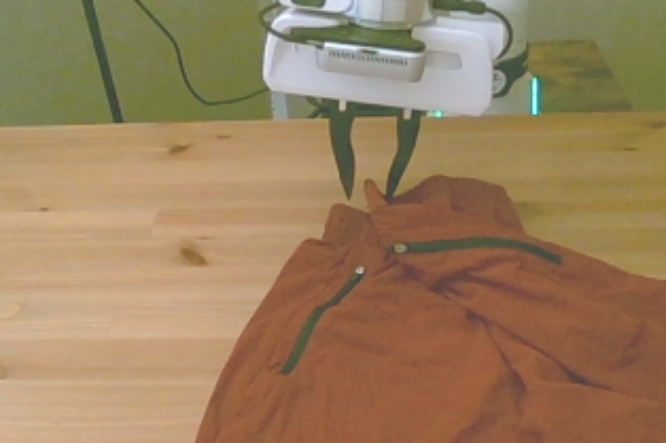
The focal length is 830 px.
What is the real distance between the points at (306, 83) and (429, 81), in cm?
10.9
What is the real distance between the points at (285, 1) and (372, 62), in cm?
9.0
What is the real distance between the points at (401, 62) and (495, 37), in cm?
8.1
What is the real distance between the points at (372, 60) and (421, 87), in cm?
4.8
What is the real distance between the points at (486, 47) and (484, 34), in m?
0.012
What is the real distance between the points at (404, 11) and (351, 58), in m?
0.069
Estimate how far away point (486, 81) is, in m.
0.703
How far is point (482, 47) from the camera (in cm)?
69.1
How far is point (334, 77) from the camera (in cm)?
72.5
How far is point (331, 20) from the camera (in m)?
0.693
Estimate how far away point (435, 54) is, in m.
0.702
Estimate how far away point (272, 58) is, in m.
0.726
